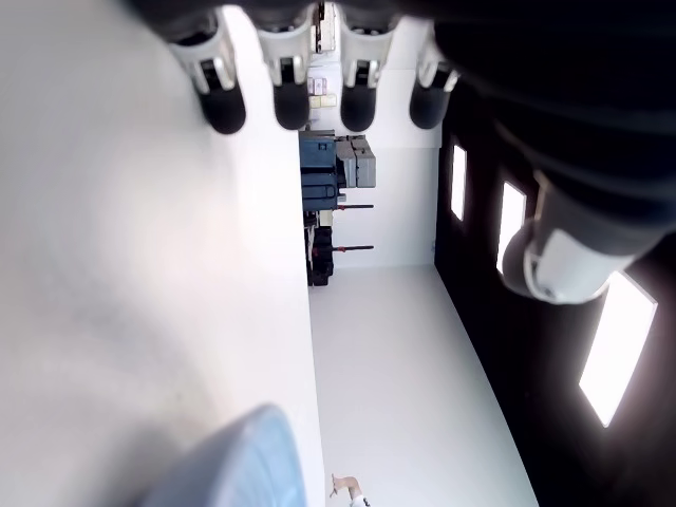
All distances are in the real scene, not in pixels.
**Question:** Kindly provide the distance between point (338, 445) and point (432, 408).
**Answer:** 0.79 m.

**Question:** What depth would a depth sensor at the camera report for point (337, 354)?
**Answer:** 3.72 m.

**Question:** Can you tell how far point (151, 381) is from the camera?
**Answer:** 0.09 m.

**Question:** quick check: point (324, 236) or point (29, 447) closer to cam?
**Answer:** Point (29, 447).

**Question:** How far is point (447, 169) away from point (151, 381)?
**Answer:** 4.52 m.

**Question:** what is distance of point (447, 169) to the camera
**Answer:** 4.35 m.

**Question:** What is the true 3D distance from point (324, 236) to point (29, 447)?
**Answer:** 4.85 m.

